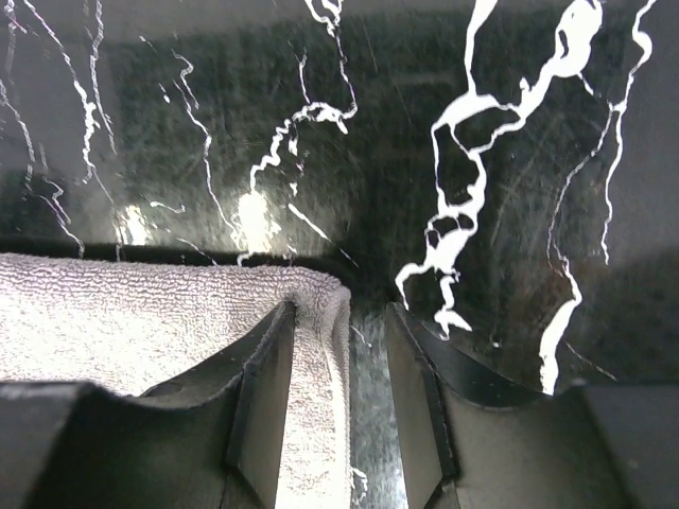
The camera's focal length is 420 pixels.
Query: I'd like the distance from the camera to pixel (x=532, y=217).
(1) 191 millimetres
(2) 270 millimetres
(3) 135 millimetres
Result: 3
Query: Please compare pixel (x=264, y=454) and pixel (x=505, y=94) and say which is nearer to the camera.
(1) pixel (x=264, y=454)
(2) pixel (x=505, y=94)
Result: 1
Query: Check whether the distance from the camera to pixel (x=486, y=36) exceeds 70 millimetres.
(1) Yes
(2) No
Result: 1
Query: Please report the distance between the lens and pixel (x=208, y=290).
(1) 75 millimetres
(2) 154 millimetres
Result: 2
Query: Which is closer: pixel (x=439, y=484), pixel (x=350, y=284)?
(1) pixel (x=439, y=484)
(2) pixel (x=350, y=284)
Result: 1
